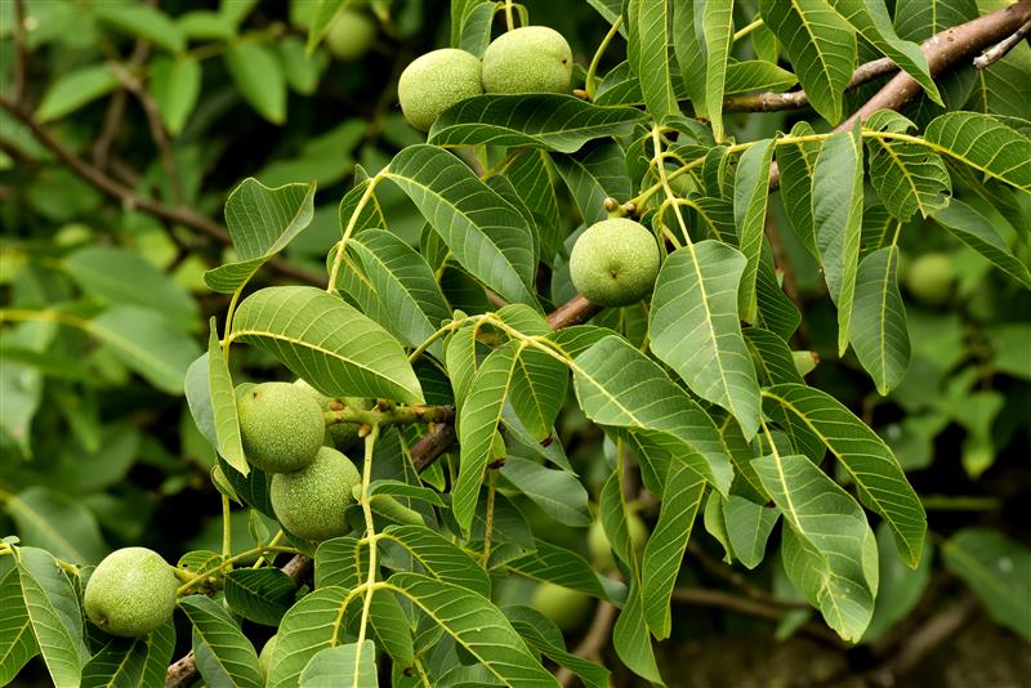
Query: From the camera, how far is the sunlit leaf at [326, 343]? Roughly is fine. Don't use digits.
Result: Ninety-nine centimetres
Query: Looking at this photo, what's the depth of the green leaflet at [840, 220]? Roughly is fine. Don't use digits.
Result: One hundred centimetres
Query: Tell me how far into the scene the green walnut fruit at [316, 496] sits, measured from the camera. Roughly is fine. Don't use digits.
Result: One hundred two centimetres
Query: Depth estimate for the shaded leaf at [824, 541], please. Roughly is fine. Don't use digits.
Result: Ninety-six centimetres
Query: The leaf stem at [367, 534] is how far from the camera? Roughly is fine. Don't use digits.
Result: Ninety-nine centimetres
